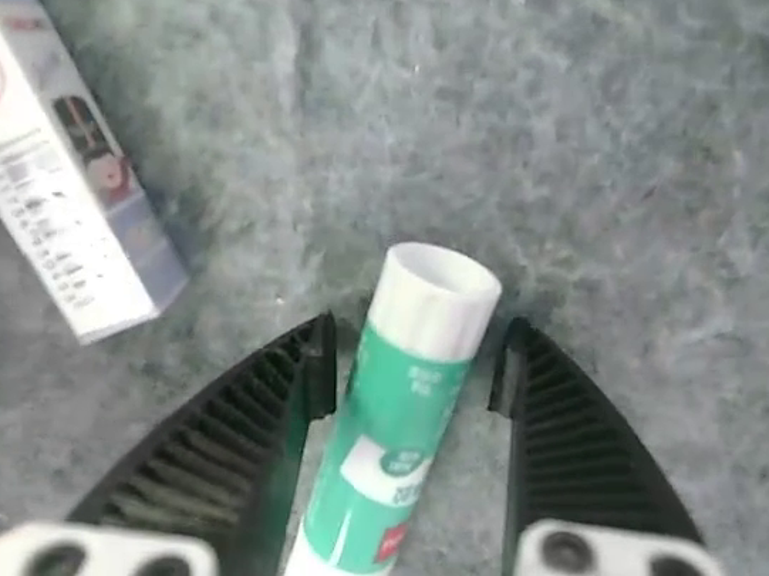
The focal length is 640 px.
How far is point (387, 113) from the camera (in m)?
0.113
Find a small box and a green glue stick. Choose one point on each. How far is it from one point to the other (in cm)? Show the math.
Small box: at (43, 142), depth ≈ 10.2 cm
Green glue stick: at (404, 440), depth ≈ 11.6 cm
Offset in the image plane ≈ 7.7 cm
Depth offset = 11.6 − 10.2 = 1.4 cm
Distance = √(offset in the image plane² + depth offset²) = √(7.7² + 1.4²) = 7.8 cm
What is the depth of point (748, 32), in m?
0.110
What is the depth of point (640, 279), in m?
0.121
